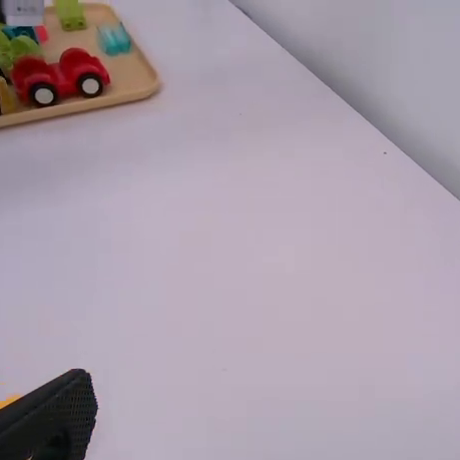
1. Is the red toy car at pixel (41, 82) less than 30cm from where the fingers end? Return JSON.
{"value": false}
